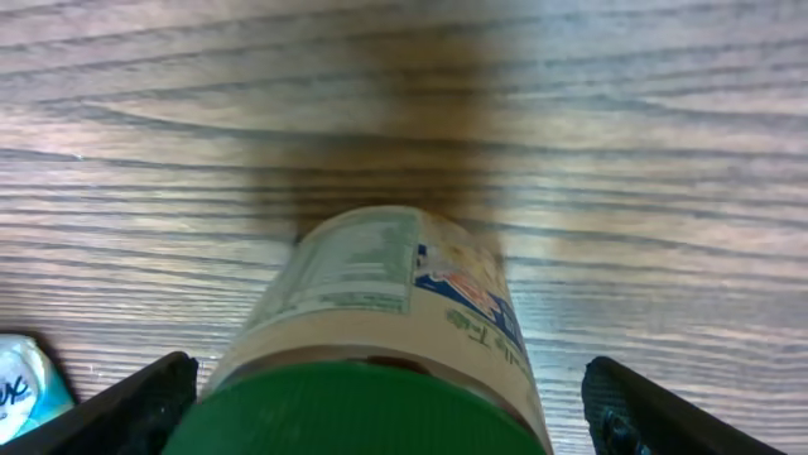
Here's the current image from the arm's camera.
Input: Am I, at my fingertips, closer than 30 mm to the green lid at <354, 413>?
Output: No
